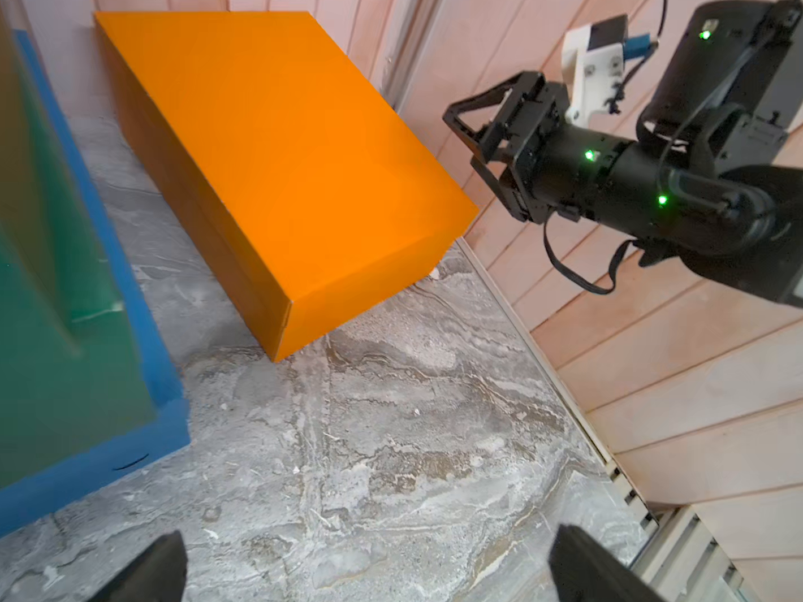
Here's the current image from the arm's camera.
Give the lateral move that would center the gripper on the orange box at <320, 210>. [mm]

About 43 millimeters left, I think.

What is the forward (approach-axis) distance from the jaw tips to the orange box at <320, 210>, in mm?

Looks like 280 millimeters.

